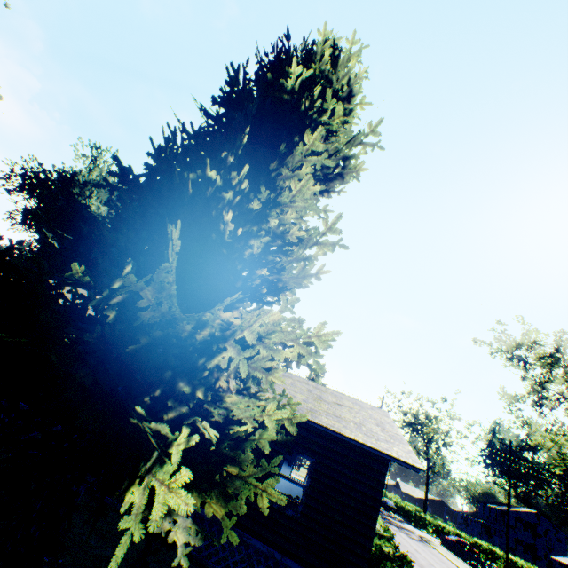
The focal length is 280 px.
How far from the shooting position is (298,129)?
9086mm

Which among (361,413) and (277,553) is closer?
(277,553)

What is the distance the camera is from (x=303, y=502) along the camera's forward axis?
8438 mm

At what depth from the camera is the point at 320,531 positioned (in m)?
8.09

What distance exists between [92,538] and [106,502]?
2.26 m

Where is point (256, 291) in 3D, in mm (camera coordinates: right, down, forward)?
(-745, 208, 7812)

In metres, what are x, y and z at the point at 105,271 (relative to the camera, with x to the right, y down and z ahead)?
(-3.23, -0.23, 5.13)

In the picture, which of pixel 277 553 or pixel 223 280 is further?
pixel 277 553

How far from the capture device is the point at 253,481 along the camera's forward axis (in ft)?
16.6

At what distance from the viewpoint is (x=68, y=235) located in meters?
27.4

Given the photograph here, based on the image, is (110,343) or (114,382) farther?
(114,382)

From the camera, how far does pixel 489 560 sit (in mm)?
44531

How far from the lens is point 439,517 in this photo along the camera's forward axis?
7738 cm

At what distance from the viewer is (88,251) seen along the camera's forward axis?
29.0 m

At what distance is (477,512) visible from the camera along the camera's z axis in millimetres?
71188

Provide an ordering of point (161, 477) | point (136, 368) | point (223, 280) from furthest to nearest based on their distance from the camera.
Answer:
point (223, 280) > point (136, 368) > point (161, 477)

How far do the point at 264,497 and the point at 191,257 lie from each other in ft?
16.8

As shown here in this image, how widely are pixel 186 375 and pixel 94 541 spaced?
17.9 ft

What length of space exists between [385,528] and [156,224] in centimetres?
1440

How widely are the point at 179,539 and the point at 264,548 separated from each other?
13.0 feet

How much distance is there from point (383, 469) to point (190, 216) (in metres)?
9.17

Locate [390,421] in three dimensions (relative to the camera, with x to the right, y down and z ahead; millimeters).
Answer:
(4496, 5813, 12039)

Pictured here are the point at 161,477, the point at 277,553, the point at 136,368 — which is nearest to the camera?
the point at 161,477
